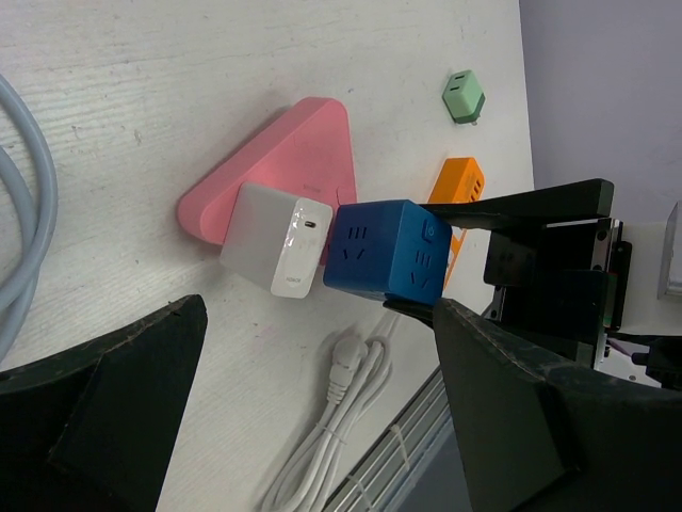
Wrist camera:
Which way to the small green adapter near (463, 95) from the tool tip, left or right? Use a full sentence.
From the hand's current position, the small green adapter near (463, 95) is to the right.
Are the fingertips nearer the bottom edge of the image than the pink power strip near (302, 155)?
Yes.
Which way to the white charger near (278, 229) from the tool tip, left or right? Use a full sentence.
From the hand's current position, the white charger near (278, 229) is to the left.
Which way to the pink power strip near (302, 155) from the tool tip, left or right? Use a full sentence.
From the hand's current position, the pink power strip near (302, 155) is to the left.
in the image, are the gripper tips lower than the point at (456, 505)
No.
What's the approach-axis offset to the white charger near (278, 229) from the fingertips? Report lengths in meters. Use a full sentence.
The remaining forward travel before the fingers are even with the white charger near (278, 229) is 0.073 meters.
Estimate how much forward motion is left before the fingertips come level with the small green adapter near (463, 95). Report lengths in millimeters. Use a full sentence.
The axial distance from the jaws to the small green adapter near (463, 95) is 354 millimeters.
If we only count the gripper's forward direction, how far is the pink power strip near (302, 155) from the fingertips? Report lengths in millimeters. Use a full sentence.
Measured along the approach axis, the fingertips are short of the pink power strip near (302, 155) by 150 millimeters.
